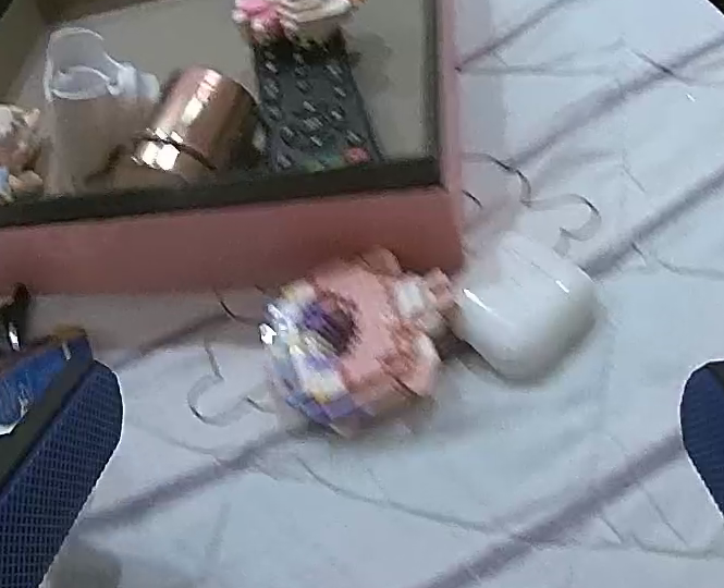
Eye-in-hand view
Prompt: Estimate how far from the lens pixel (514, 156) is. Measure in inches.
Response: 10.1

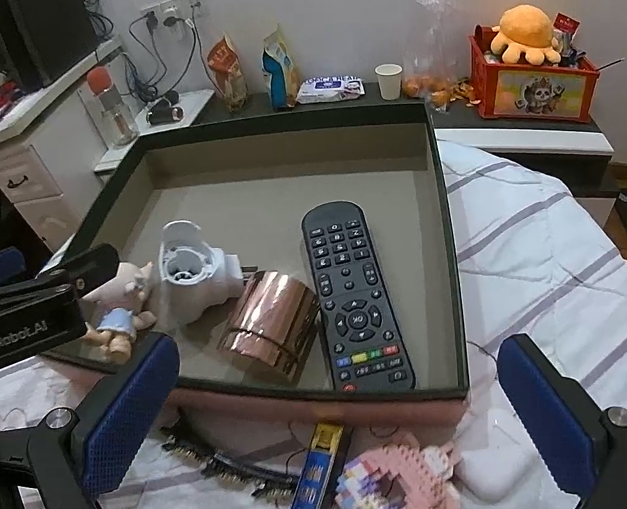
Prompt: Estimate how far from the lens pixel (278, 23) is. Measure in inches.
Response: 38.2

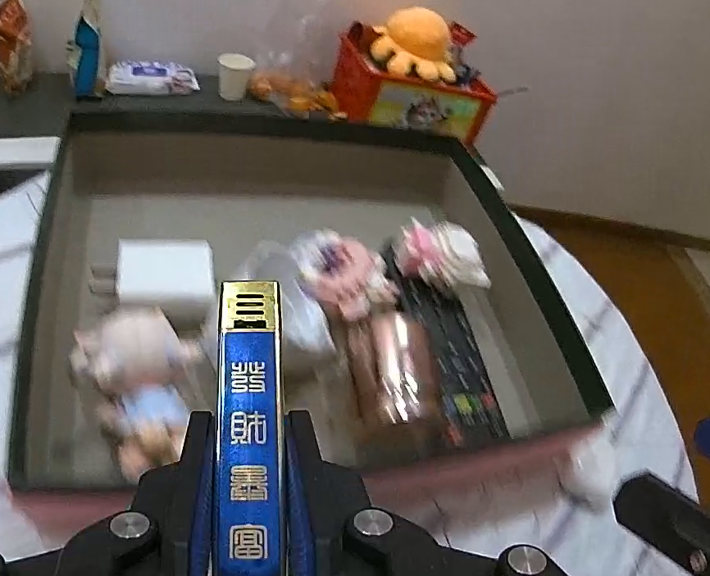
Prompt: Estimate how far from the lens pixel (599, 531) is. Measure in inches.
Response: 10.0

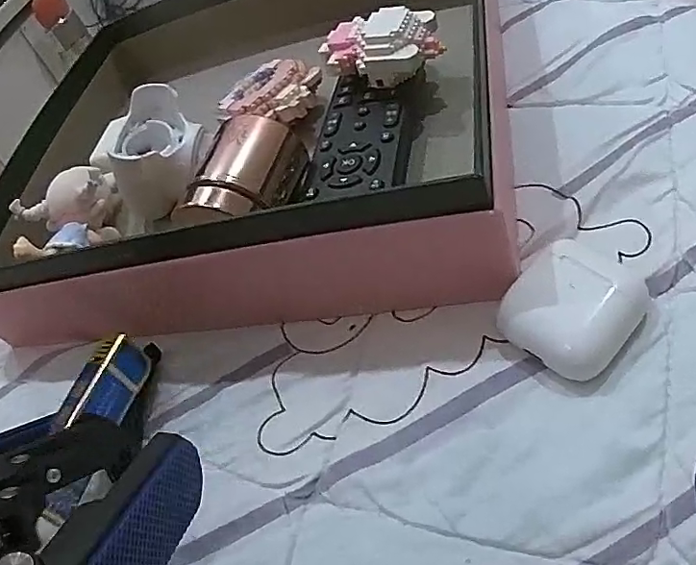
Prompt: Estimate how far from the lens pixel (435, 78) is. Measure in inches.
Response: 11.5

